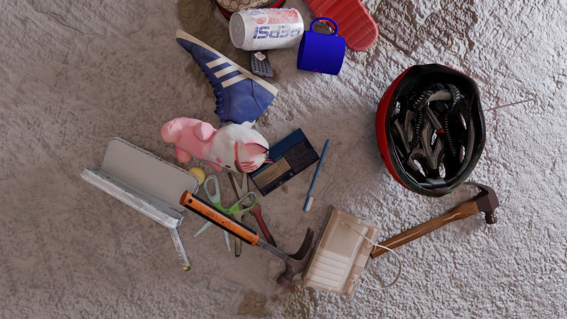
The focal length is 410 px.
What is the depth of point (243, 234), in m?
0.818
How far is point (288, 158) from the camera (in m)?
0.866
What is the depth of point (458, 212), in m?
0.917
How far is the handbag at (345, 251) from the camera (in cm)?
89.1
